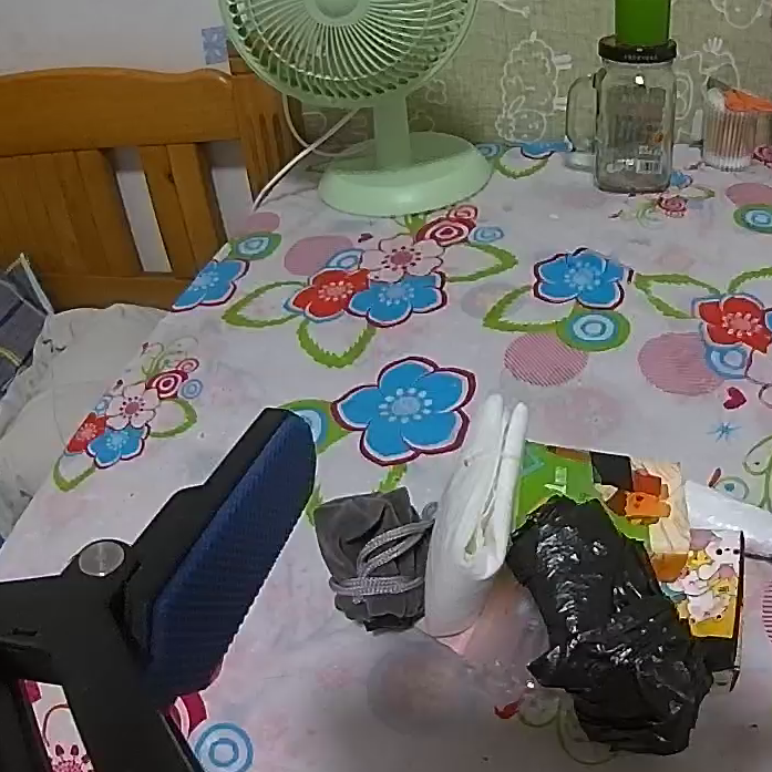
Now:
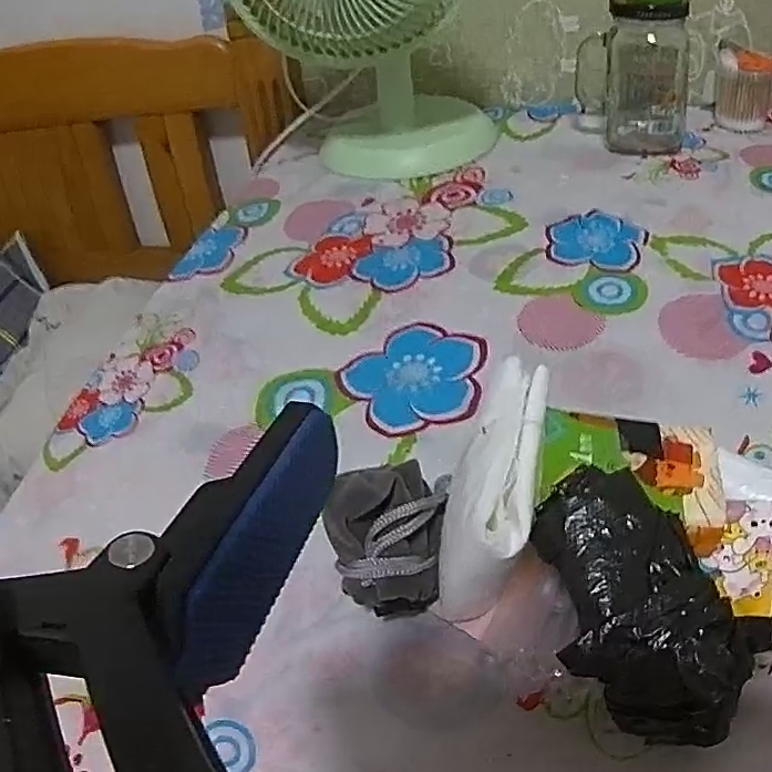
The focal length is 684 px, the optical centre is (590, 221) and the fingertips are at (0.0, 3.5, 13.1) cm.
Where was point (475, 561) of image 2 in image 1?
[456, 582]
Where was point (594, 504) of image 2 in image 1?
[564, 532]
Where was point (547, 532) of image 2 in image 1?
[522, 556]
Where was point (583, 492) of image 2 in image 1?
[554, 520]
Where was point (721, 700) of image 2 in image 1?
[678, 712]
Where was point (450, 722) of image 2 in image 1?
[434, 729]
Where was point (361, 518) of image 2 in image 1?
[353, 541]
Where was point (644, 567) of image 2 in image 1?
[608, 590]
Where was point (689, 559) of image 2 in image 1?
[651, 584]
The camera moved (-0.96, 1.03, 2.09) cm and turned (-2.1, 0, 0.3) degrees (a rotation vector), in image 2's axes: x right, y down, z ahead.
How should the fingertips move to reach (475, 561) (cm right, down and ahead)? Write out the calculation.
Same point in image 1: (456, 582)
Lens distortion: too large to triangulate
Depth by eye ≈ 19.9 cm
Right of the camera ≈ -3.7 cm
Down from the camera ≈ 11.0 cm
From the fingertips = (right, down, depth) - fingertips = (-3.7, 11.0, 19.9) - (0.0, 3.5, 13.1) = (-3.7, 7.5, 6.8) cm
If I closed now, would that point be between the fingertips? no
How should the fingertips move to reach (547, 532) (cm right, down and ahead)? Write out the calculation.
Same point in image 1: (522, 556)
Lens distortion: too large to triangulate
Depth by eye ≈ 20.4 cm
Right of the camera ≈ -1.4 cm
Down from the camera ≈ 10.0 cm
From the fingertips = (right, down, depth) - fingertips = (-1.4, 10.0, 20.4) - (0.0, 3.5, 13.1) = (-1.4, 6.5, 7.3) cm
If I closed now, would that point be between the fingertips? no
